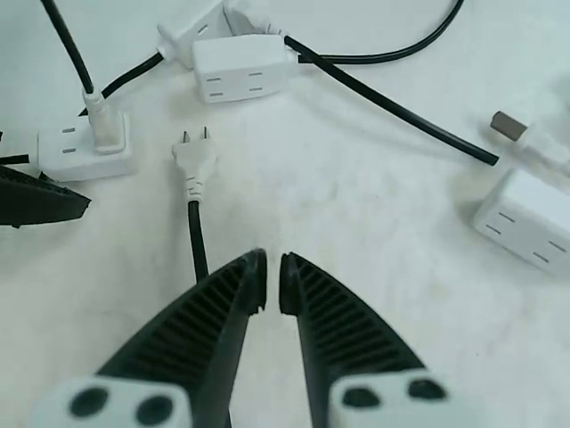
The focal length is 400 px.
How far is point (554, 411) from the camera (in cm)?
16.3
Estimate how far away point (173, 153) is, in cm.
21.7
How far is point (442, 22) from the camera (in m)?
0.229
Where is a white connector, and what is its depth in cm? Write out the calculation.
Location: (244, 67)
Endpoints: (195, 73), (296, 61)
Apparent span = √((296 - 195)² + (73 - 61)²) = 102 px
Real span ≈ 5.5 cm
Distance = focal length × real span / apparent span = 400 × 5.5 / 102 = 21.6 cm
